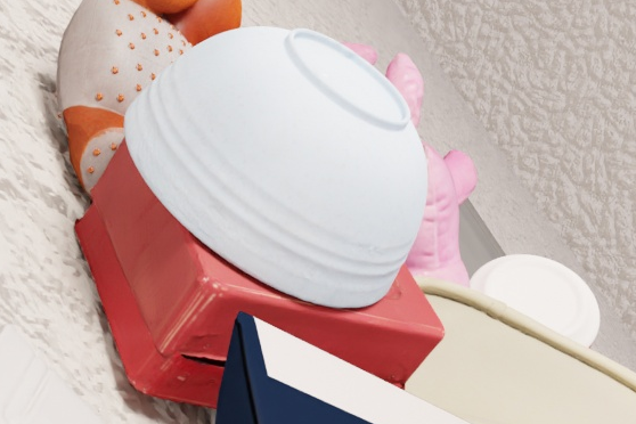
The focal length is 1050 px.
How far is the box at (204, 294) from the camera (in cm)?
52.2
